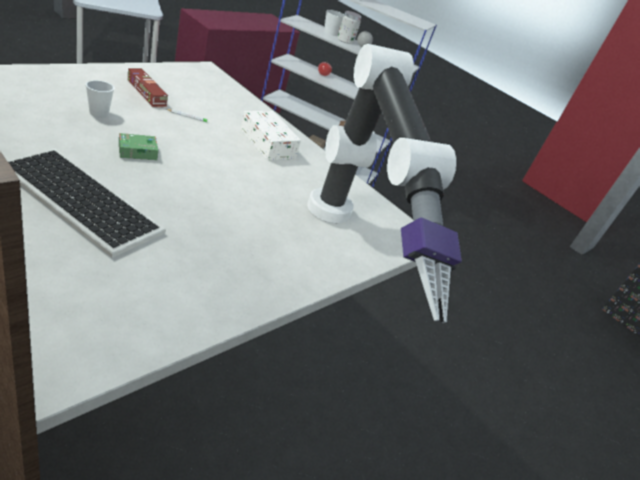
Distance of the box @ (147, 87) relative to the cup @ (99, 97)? They're about 0.20 m apart.
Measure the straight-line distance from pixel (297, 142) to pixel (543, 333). It comes to 1.51 m.
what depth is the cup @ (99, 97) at 1.33 m or so.
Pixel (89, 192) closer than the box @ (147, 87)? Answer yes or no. Yes.
